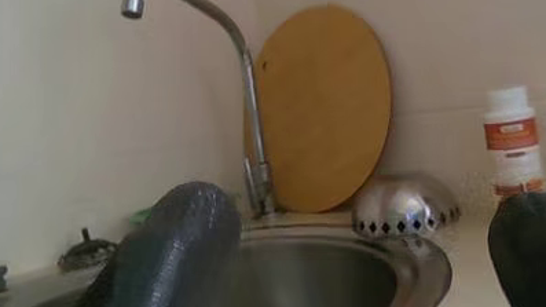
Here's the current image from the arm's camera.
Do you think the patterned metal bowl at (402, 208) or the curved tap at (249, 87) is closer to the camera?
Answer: the patterned metal bowl
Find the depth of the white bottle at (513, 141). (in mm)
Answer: about 529 mm
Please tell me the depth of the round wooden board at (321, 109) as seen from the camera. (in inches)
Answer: about 31.5 in
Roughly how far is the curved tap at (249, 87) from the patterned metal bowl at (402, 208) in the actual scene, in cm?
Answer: about 32.9 cm
